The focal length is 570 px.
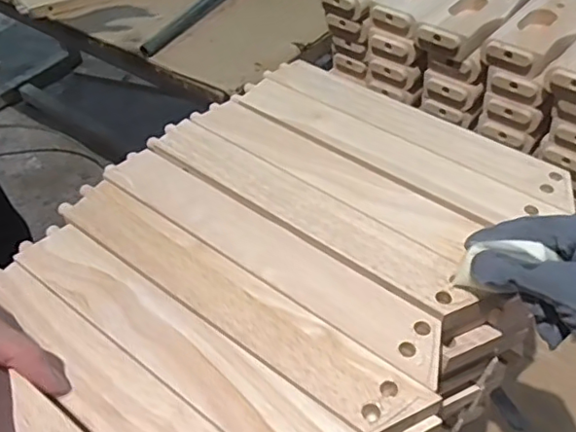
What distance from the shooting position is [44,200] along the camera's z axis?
6.663ft

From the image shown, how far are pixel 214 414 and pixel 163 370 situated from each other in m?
0.043

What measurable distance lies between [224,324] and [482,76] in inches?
17.72

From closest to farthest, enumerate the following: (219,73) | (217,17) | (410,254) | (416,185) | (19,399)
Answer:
(19,399), (410,254), (416,185), (219,73), (217,17)

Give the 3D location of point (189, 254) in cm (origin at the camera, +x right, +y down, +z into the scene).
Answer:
(-6.9, 2.7, 40.0)

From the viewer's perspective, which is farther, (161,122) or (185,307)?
(161,122)

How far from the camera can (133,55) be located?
3.346 feet

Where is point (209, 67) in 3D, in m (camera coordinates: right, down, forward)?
(-0.132, -0.251, 0.972)

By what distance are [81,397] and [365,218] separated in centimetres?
22.1

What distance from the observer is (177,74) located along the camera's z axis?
0.978 meters

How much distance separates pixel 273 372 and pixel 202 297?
7.2 cm

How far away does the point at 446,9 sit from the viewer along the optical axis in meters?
0.660

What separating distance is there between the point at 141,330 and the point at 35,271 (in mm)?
96

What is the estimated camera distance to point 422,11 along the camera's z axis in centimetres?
66.5

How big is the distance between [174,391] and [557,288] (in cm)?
21.9

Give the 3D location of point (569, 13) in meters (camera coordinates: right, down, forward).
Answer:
(0.316, -0.227, 0.644)

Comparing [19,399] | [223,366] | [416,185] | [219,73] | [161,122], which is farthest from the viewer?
[161,122]

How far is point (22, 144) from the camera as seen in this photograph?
7.690ft

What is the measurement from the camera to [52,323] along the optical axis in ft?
1.189

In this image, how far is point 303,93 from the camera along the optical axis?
1.739 feet

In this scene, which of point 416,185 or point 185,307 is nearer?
point 185,307

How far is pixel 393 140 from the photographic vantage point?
1.585 ft

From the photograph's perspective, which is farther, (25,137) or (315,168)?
(25,137)
